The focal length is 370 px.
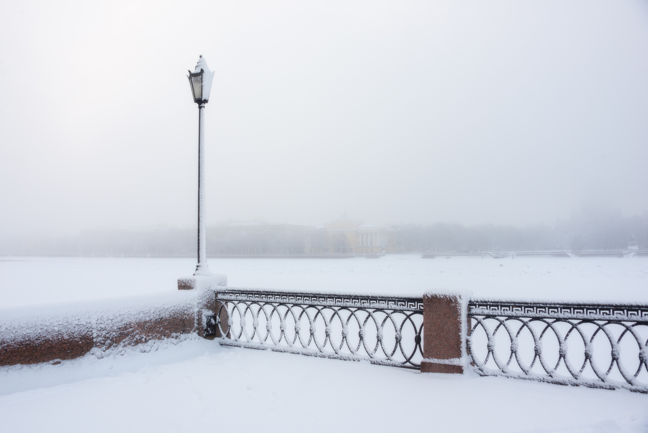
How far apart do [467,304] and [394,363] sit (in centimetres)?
124

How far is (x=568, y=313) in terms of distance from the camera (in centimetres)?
426

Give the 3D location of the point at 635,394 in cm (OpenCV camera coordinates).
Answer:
(328, 187, 392)

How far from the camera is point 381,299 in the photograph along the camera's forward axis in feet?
16.6

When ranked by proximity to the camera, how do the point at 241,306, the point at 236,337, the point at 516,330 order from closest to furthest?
1. the point at 236,337
2. the point at 516,330
3. the point at 241,306

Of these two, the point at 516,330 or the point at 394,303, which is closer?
the point at 394,303

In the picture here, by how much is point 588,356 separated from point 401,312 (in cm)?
212

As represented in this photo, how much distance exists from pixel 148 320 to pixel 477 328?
1303 centimetres

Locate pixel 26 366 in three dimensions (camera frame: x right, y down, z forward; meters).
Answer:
(-3.29, 1.66, 4.12)

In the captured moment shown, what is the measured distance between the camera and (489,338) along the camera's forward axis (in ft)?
15.3

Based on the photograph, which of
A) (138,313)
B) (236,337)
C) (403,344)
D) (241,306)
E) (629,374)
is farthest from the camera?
(241,306)

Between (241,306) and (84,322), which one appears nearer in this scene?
(84,322)

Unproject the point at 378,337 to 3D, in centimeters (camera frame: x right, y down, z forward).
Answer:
(74, 164, 505)

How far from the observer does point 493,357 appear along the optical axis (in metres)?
4.46

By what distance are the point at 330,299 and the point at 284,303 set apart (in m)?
0.78

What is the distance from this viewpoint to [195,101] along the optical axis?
22.3ft

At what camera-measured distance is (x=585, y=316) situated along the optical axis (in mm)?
4188

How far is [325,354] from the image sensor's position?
5332 mm

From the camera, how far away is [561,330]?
42.0ft

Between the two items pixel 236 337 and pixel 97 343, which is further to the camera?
pixel 236 337

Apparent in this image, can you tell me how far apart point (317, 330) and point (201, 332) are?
614 centimetres

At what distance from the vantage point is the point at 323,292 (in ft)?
17.9

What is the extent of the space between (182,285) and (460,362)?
14.6 ft
